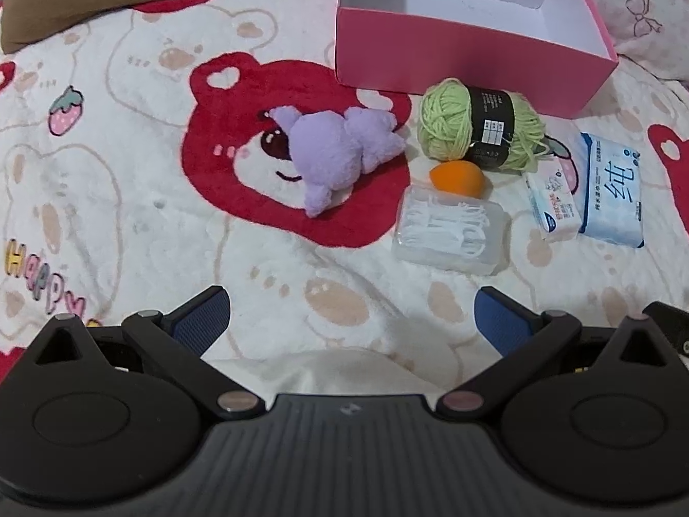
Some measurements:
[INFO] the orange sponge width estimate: 3.3 cm
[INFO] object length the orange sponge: 5.3 cm
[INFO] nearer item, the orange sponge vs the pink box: The orange sponge
